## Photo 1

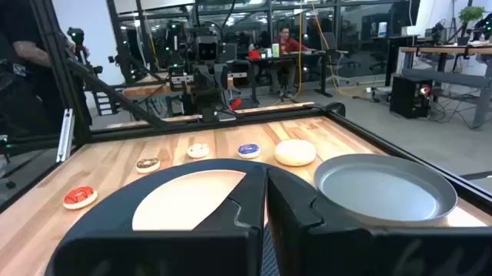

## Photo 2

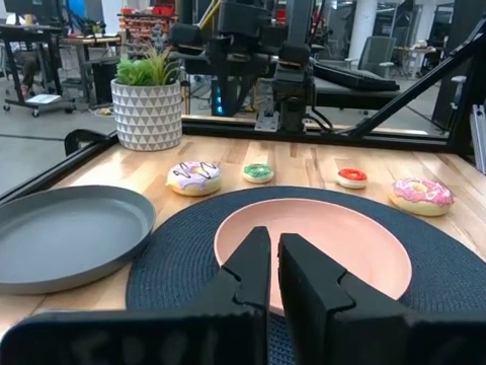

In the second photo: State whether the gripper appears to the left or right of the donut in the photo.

Left

